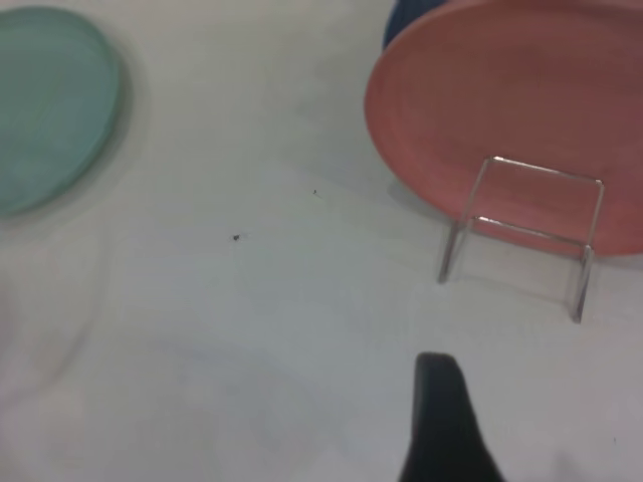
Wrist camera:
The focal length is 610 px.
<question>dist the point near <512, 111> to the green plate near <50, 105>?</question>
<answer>Around 388 mm, point to point.</answer>
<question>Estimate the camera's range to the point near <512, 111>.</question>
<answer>Maybe 332 mm.</answer>
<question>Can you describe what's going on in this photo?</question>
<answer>A pale surface holds a reddish oval dish with a thin metal wire stand in front of it, and a dark blue object peeks out behind. A round green plate is partly visible at the upper left. A dark finger-like shape, probably part of the gripper, reaches in from the bottom edge.</answer>
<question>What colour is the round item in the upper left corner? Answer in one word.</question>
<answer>Green</answer>
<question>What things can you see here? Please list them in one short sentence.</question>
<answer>I can see a green plate, a reddish oval dish, a metal wire stand, part of a dark blue object and a dark gripper finger on a pale surface.</answer>
